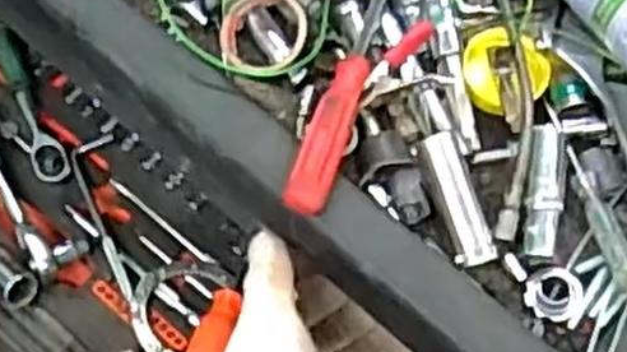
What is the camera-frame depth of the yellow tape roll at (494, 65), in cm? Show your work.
Opposite edges: (504, 27), (504, 116)
Physical size parallel to the image plane: about 5.6 cm
Apparent size = 116 - 27 = 89 px
Focal length: about 970 px
Distance from the camera = focal length * physical size / apparent size = 970 * 5.6 / 89 = 61.0 cm
